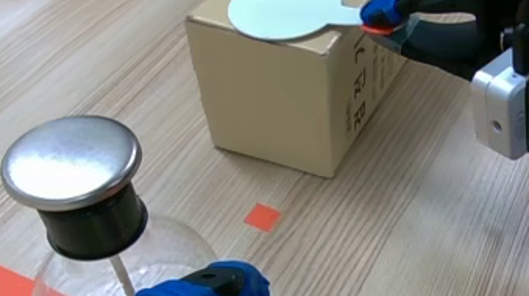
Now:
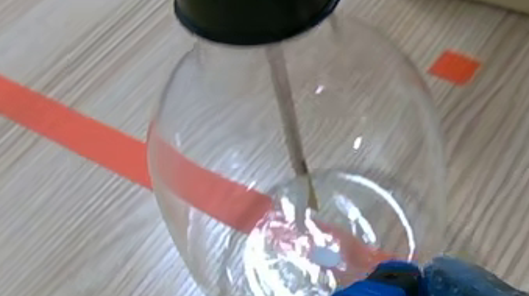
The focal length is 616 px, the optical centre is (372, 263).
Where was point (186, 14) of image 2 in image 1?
[56, 243]
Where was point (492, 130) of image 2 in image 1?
[285, 264]
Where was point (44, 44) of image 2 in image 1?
out of view
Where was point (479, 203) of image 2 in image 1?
out of view
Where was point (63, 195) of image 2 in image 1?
out of view
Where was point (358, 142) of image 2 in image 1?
out of view
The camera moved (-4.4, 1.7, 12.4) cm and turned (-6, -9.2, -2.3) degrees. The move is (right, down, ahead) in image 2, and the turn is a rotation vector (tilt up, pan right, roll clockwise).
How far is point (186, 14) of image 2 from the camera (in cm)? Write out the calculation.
Same point in image 1: (56, 243)
Lens distortion: small
Without the rotation = (56, 243) rotated by (6, 9.2, 2.3) degrees = (172, 171)
Parallax in y = 171 - 14 = 157 px
Pixels from centre = 171 - 263 = -92 px
Depth = (focal length · move down - pixels from centre · move ahead) / parallax = (616 · 1.7 - (-92) · 12.4) / 157 = (1047.2 - (-1140.8)) / 157 = 2188 / 157 = 13.9 cm
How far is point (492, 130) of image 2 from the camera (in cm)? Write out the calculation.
Same point in image 1: (285, 264)
Lens distortion: small
Without the rotation = (285, 264) rotated by (6, 9.2, 2.3) degrees = (386, 198)
Parallax in x = 386 - 492 = -106 px
Pixels from centre = 386 - 372 = 14 px
Depth = (focal length · move right - pixels from centre · move ahead) / parallax = (616 · (-4.4) - 14 · 12.4) / (-106) = (-2710.4 - 173.6) / (-106) = -2884 / (-106) = 27.2 cm
